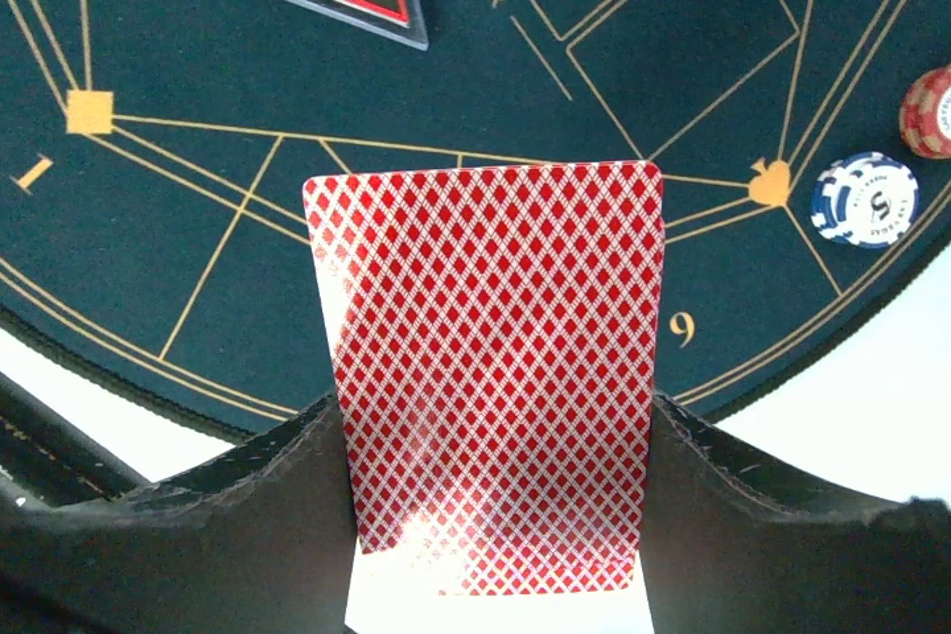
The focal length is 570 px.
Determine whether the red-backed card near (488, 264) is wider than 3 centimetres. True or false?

True

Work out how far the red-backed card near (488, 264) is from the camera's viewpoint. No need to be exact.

10 centimetres

